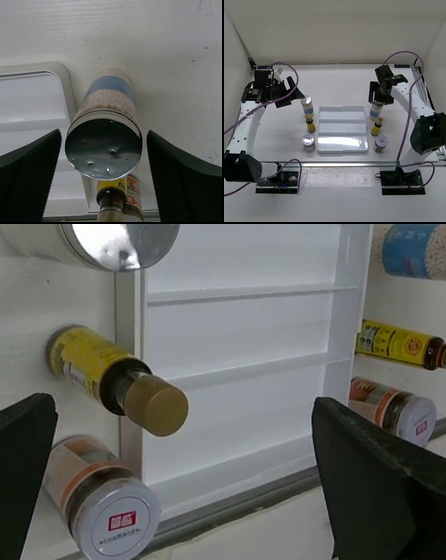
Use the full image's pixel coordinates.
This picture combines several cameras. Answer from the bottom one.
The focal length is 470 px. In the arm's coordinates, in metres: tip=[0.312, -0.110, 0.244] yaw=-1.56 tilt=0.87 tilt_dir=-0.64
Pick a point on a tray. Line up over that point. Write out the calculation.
Tray: pixel (242, 302)
Where the gripper would land: (4, 317)
Offset right in the picture: about 0.217 m
Offset up in the picture: about -0.004 m
Picture right, in the arm's axes = (cos(yaw), sin(yaw)) = (cos(-1.56), sin(-1.56)) = (0.011, -1.000)
Picture up, in the arm's axes = (-sin(yaw), cos(yaw)) = (1.000, 0.011)
Move = offset right * picture right + offset up * picture up = 0.217 * (0.011, -1.000) + (-0.004) * (1.000, 0.011) = (-0.002, -0.217) m
Goal = tip + move = (0.312, -0.110) + (-0.002, -0.217) = (0.310, -0.327) m
Distance to move = sqrt((-0.002)^2 + (-0.217)^2) = 0.217 m
Already lined up (within 0.02 m)? 0.217 >= 0.02, so no
